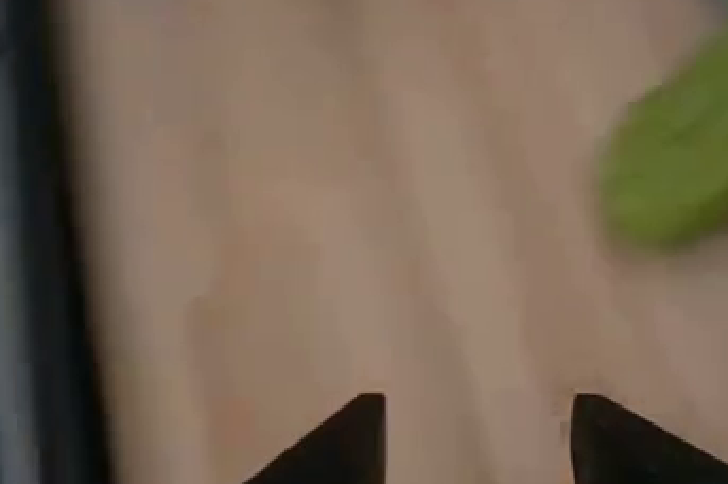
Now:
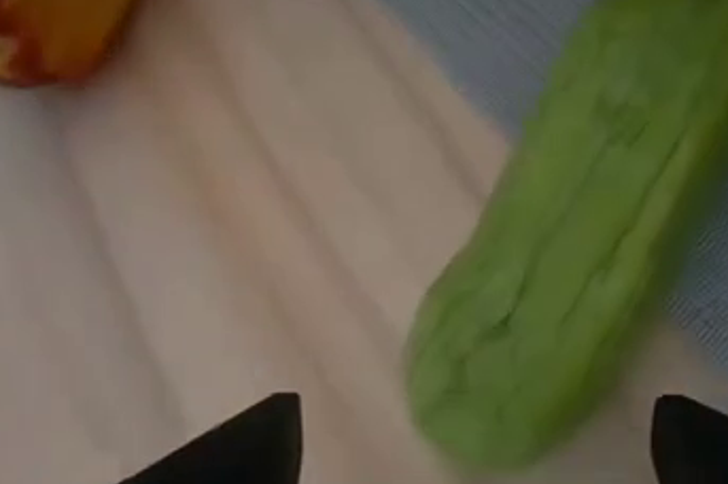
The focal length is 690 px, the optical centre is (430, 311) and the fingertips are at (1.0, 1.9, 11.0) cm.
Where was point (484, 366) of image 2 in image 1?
[658, 161]
